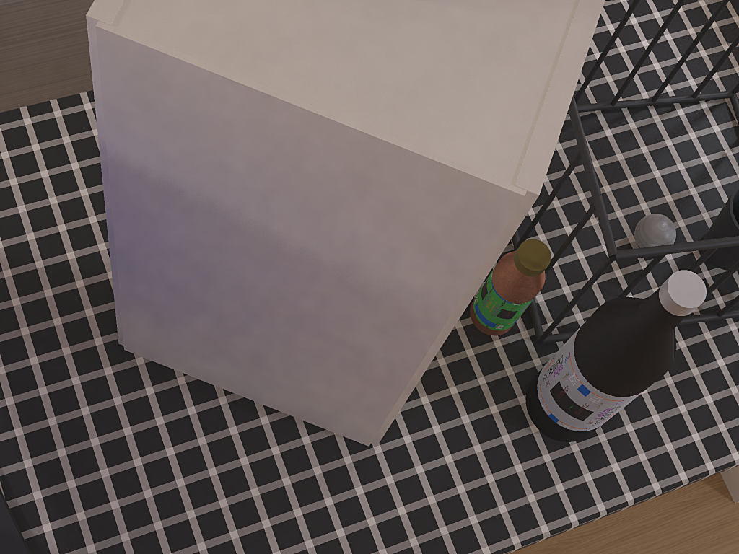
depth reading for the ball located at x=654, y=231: 122 cm
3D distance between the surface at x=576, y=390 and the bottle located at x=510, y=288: 11 cm
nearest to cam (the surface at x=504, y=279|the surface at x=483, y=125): The surface at x=483, y=125
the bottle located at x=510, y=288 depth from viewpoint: 109 cm
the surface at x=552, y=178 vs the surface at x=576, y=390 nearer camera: The surface at x=576, y=390
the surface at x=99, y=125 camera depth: 75 cm
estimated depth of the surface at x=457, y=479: 113 cm
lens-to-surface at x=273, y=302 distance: 90 cm
